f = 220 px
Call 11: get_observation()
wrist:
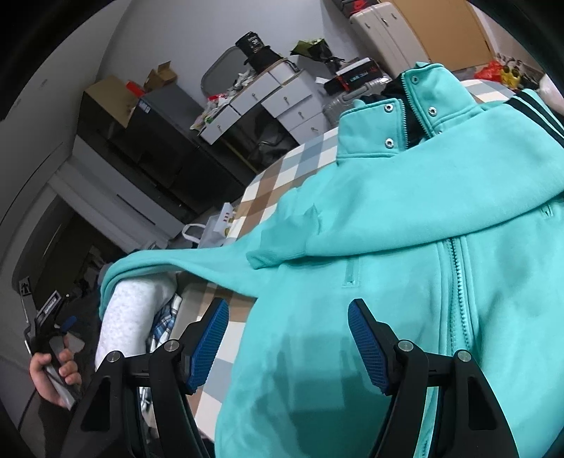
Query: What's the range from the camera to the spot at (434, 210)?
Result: 0.177 meters
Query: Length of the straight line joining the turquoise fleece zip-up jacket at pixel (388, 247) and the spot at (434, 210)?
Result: 0.061 meters
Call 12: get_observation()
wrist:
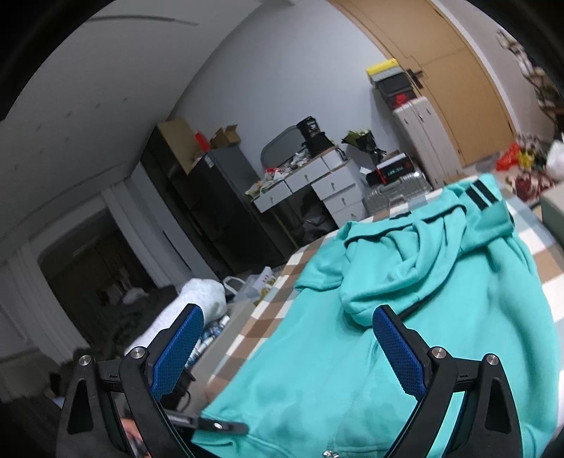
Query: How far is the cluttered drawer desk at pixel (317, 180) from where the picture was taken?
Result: 1.593 meters
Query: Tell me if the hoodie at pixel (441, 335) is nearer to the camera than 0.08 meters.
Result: no
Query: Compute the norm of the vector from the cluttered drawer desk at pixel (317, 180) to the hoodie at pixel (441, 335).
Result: 1.532 meters
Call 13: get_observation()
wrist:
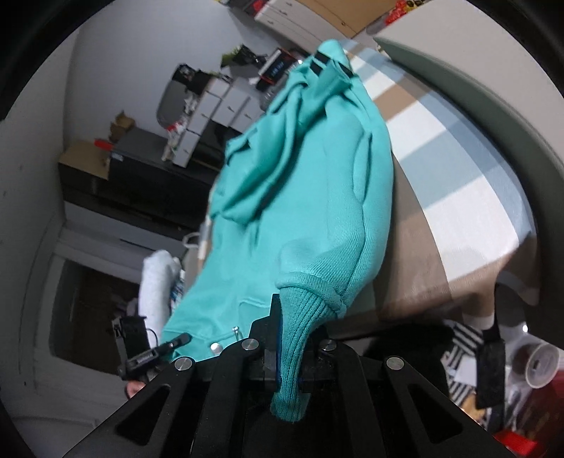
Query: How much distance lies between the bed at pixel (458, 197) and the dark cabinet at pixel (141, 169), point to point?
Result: 2.175 meters
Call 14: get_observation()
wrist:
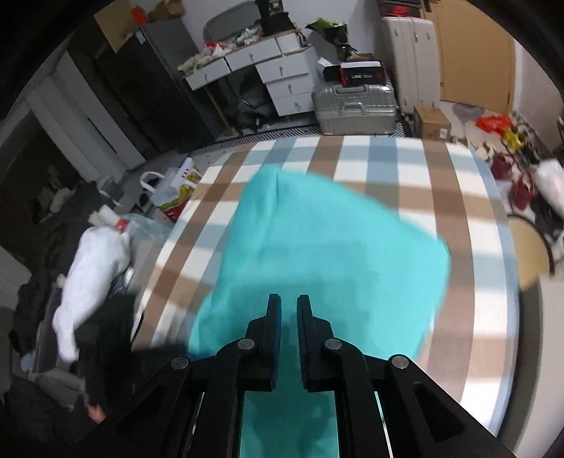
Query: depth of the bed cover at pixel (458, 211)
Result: 0.262 meters
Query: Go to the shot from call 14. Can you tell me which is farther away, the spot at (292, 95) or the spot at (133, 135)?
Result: the spot at (133, 135)
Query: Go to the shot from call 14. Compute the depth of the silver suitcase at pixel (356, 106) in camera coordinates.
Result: 0.919 meters
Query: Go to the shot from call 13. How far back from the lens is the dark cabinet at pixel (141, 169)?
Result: 1.580 meters
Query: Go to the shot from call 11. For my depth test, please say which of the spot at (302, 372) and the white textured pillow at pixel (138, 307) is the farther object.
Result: the white textured pillow at pixel (138, 307)
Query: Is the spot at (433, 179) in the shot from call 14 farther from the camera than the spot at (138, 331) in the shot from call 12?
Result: no
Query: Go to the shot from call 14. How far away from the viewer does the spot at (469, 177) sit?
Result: 0.282 meters
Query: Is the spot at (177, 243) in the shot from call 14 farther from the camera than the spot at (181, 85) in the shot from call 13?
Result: no
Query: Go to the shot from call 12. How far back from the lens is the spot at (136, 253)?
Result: 2.384 meters
